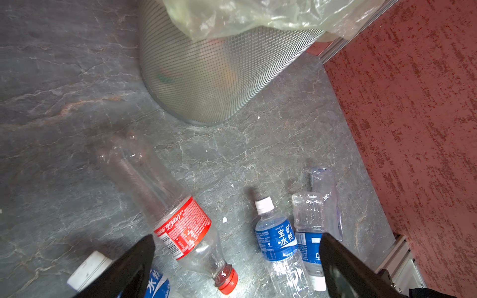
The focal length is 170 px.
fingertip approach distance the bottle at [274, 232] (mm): 124
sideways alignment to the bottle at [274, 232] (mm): right by 63
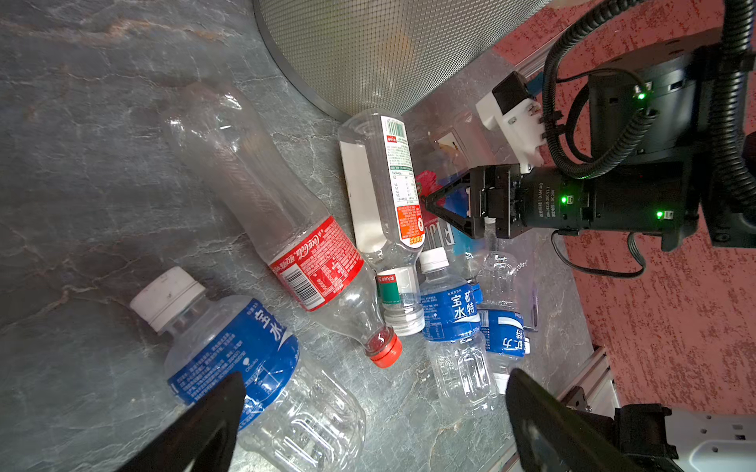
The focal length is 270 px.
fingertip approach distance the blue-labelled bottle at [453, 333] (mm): 138
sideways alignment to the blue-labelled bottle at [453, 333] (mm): right by 82
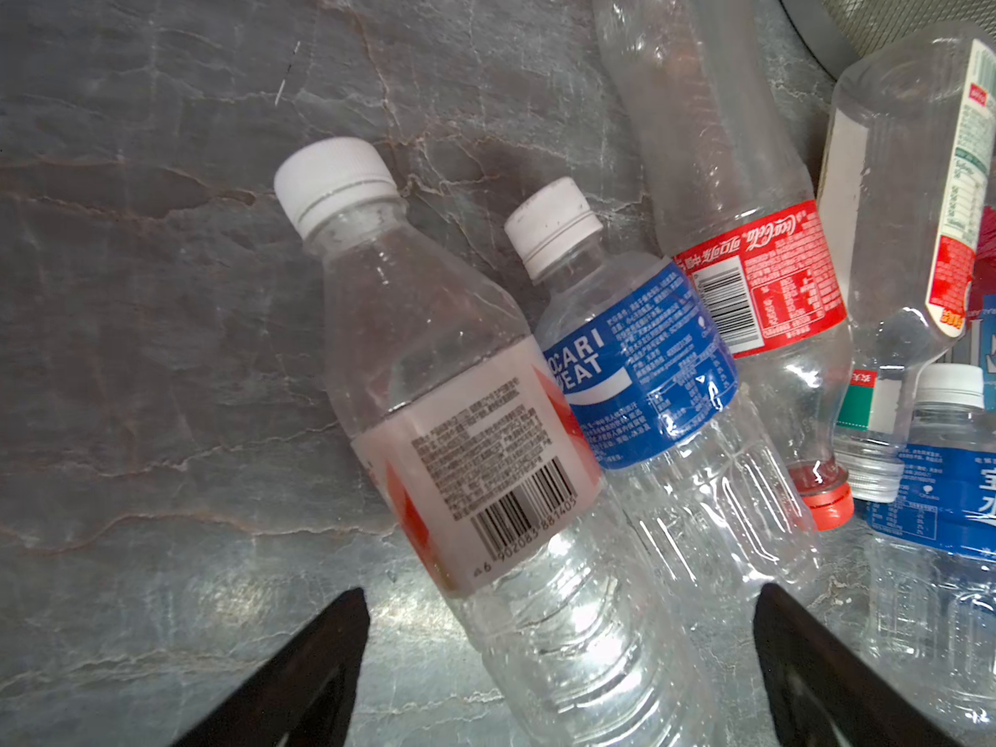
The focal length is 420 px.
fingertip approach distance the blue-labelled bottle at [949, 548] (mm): 80
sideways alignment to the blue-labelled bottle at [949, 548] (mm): right by 188
